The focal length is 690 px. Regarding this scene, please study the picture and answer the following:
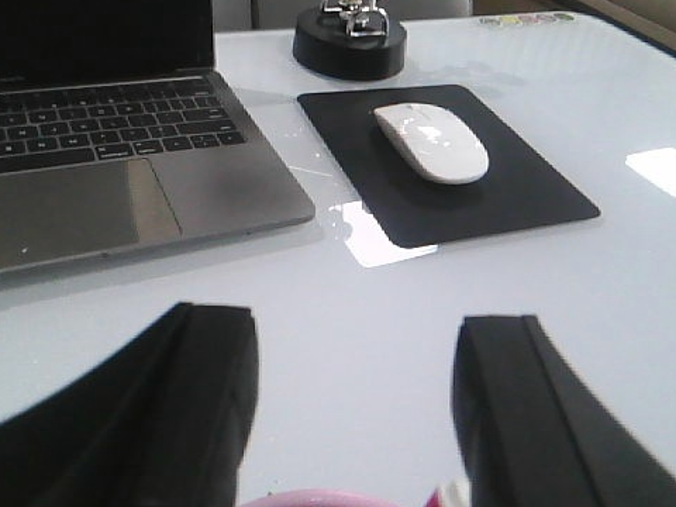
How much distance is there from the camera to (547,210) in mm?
478

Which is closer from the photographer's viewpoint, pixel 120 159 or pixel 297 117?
pixel 120 159

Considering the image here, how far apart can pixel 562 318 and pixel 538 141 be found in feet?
0.71

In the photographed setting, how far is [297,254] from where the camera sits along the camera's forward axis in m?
0.41

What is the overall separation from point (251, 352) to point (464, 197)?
386 millimetres

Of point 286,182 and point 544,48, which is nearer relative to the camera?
point 286,182

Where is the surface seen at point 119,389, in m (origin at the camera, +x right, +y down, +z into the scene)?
(-0.027, 0.017, 0.089)

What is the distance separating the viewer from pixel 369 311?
1.251ft

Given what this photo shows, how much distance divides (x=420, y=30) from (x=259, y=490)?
565mm

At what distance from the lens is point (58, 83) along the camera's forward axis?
520mm

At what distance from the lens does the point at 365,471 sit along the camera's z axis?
306 millimetres

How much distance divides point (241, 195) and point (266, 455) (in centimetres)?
18.3

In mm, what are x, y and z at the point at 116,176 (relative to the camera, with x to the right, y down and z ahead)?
(-138, -48, 436)

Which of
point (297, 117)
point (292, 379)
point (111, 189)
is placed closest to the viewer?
point (292, 379)

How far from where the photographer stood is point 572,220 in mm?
472

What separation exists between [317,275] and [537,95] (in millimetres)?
347

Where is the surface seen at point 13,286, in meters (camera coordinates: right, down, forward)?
(-0.166, 0.016, 0.367)

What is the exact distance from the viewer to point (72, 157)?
446 millimetres

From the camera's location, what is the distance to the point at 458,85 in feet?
2.06

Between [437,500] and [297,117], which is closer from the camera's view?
[437,500]

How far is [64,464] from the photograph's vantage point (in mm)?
73

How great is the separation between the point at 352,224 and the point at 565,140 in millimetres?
235

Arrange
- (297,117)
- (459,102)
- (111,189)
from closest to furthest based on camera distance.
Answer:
(111,189) < (297,117) < (459,102)
